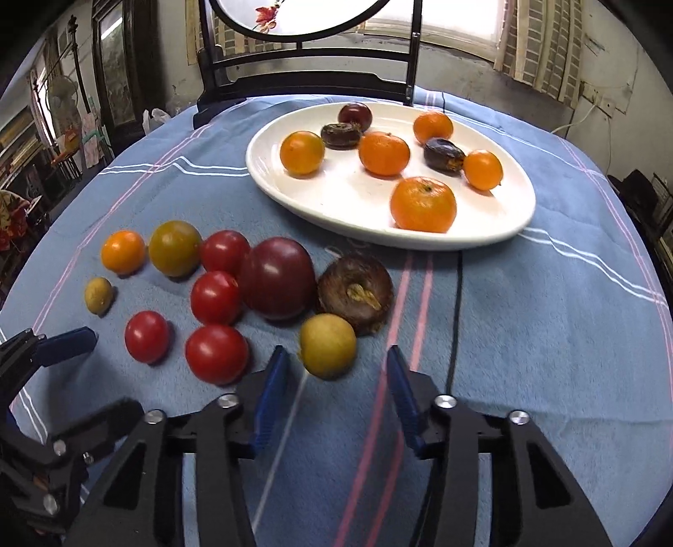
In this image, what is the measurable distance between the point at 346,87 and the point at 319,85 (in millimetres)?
43

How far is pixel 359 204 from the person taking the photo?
183mm

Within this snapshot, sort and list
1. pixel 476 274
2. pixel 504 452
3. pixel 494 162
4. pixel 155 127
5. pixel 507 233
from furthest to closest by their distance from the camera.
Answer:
pixel 155 127 → pixel 494 162 → pixel 476 274 → pixel 507 233 → pixel 504 452

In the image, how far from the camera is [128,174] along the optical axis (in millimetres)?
249

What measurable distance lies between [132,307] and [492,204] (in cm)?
29.7

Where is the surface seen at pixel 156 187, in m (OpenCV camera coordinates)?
(-0.199, -0.108, 0.217)

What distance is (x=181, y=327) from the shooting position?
0.134m

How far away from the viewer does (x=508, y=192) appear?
0.188m

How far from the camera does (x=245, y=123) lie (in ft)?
0.961

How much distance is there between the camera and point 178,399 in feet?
0.358

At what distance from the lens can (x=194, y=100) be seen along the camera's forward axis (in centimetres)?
98.2

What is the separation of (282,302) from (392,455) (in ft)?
0.289

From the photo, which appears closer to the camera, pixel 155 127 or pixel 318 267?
pixel 318 267

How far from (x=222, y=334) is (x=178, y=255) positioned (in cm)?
6.9

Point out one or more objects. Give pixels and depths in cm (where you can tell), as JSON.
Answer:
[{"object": "brown water chestnut", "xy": [356, 295]}, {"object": "white oval plate", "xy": [328, 211]}, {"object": "dark wooden chair", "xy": [303, 80], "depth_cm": 31.1}, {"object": "dark red plum", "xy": [278, 278], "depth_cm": 11.4}, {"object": "black cable", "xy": [457, 320]}]

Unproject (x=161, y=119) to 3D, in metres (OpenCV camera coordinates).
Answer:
(-0.779, -0.737, 0.762)

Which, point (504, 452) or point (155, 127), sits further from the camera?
point (155, 127)

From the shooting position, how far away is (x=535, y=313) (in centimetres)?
13.5
